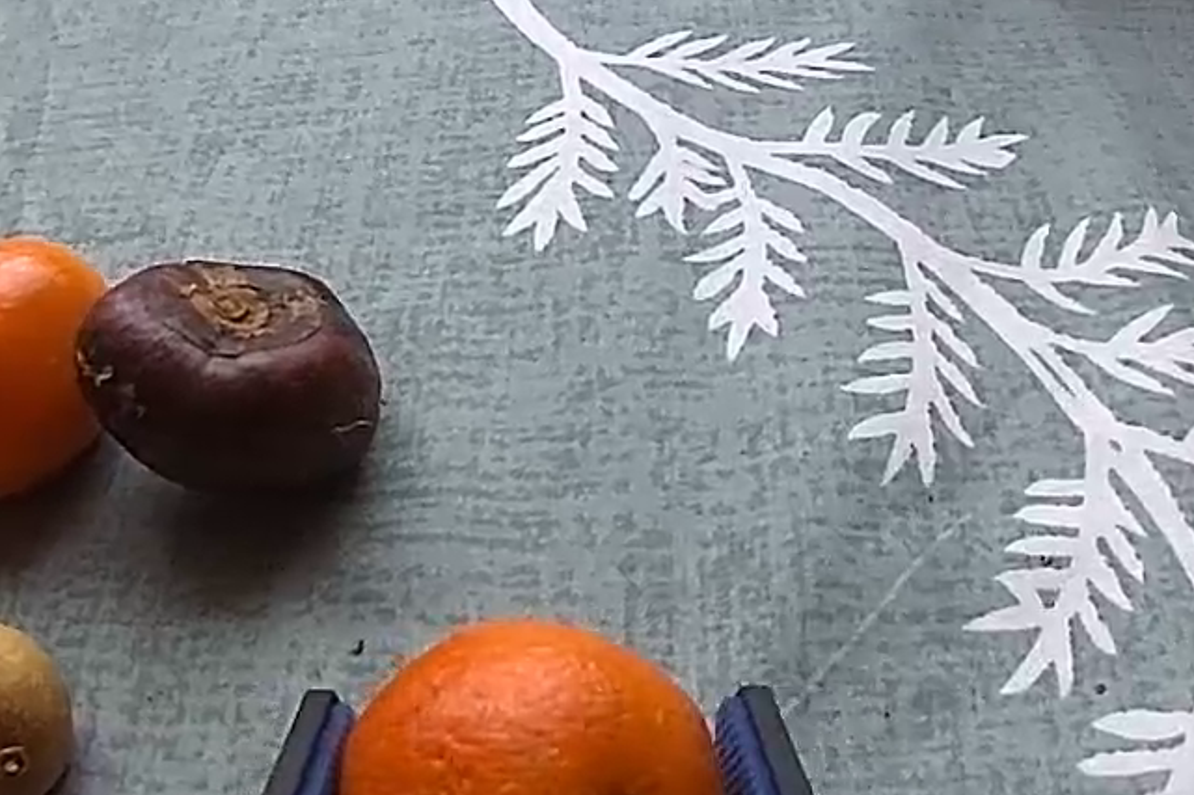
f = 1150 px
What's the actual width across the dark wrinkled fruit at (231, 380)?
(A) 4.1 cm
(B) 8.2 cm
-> A
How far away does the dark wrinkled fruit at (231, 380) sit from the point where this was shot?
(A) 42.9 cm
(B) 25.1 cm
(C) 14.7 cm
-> C
